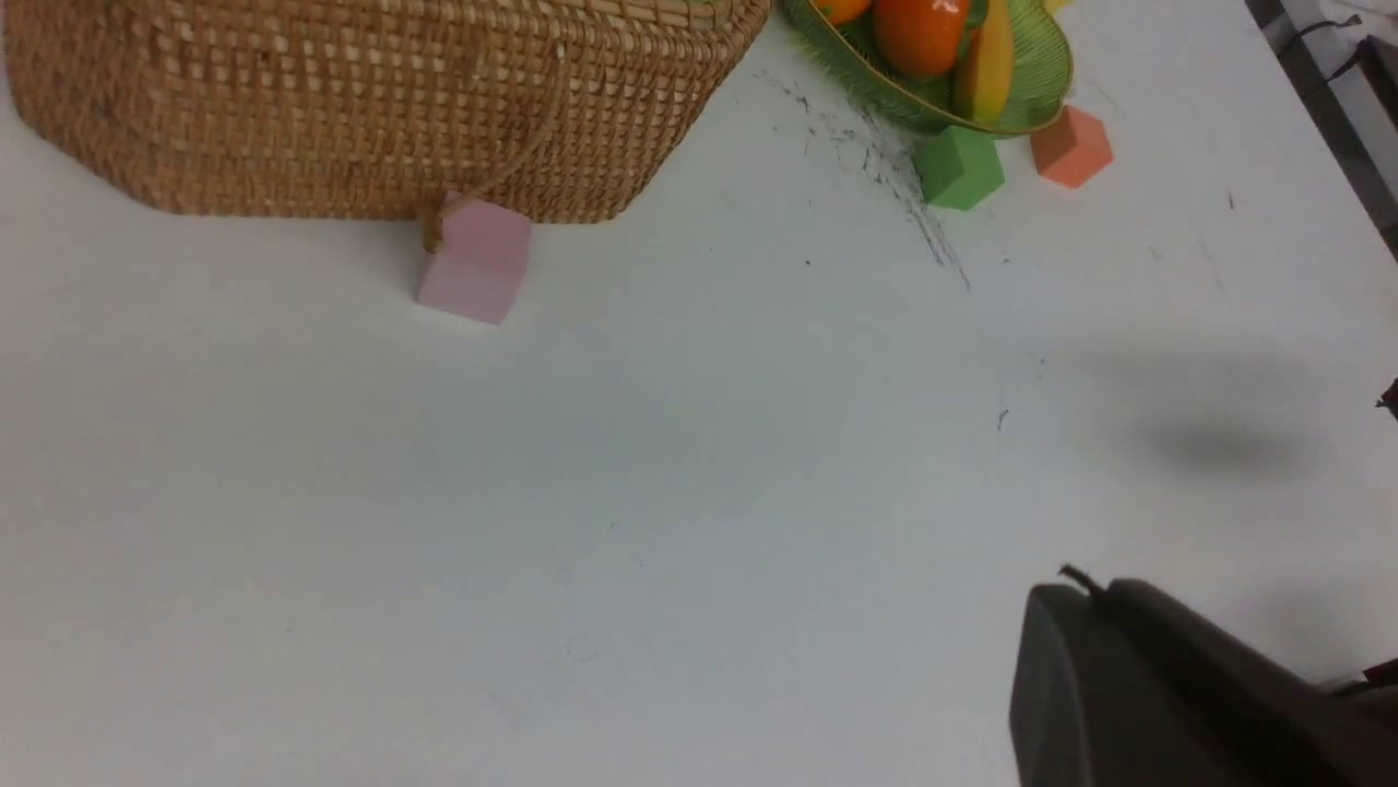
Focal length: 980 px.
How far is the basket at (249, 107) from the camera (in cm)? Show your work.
Actual size ≈ 25.5 cm
Opposite edges: (19, 111), (699, 111)
Size in the image = 699 - 19 = 680 px
Distance from the camera = focal length · actual size / size in the image = 980 · 25.5 / 680 = 36.8 cm
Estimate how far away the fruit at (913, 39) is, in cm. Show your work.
Actual size ≈ 5.3 cm
Opposite edges: (875, 39), (960, 39)
Size in the image = 960 - 875 = 85 px
Distance from the camera = focal length · actual size / size in the image = 980 · 5.3 / 85 = 61.1 cm
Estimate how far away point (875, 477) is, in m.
0.496
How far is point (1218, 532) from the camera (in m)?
0.617
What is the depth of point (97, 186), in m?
0.370
